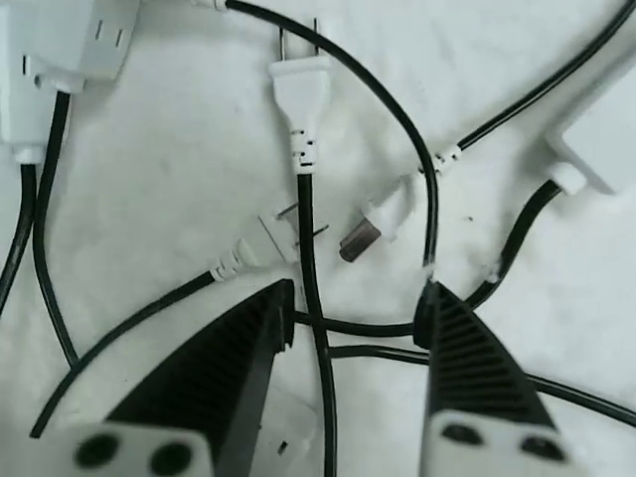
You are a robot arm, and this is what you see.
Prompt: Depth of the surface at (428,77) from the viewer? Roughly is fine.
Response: 0.16 m

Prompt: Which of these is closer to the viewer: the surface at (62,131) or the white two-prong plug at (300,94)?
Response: the white two-prong plug at (300,94)

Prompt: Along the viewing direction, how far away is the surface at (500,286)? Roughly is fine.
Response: 0.16 m

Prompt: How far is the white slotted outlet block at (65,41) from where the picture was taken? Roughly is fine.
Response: 0.15 m

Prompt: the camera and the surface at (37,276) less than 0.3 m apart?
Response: yes

